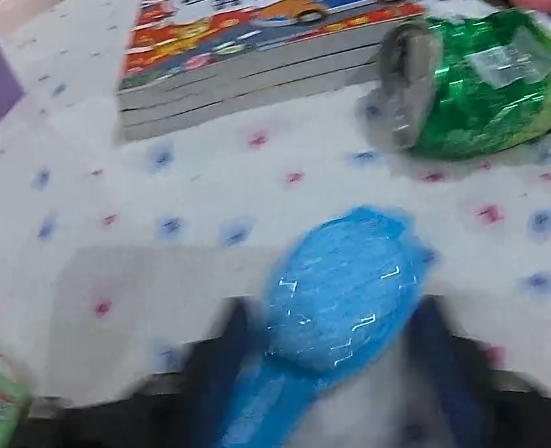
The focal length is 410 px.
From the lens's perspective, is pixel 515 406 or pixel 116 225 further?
pixel 116 225

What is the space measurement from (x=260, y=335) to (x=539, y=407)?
77 mm

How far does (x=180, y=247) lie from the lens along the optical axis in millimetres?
156

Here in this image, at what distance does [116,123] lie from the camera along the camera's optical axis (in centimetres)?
21.8

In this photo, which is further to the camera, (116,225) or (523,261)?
(116,225)

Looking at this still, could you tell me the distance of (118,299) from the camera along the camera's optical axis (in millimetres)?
148

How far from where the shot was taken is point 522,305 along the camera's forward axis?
0.359 ft

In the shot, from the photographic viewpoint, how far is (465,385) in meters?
0.07

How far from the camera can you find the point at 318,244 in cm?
11.9

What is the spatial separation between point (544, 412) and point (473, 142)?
107 millimetres

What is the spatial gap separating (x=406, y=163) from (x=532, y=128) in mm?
54

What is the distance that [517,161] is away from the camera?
0.14 metres

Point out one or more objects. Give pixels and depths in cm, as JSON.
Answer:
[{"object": "crushed green can", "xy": [481, 87], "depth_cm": 13.2}]

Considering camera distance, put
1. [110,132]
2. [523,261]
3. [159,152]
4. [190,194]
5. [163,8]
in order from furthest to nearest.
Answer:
[163,8] → [110,132] → [159,152] → [190,194] → [523,261]

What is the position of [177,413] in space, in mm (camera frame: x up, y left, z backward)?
(-37, 20, -73)

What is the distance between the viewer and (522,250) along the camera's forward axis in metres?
0.12

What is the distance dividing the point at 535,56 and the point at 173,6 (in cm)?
21.9

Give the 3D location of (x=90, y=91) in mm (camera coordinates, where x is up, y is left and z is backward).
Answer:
(89, 132, -251)
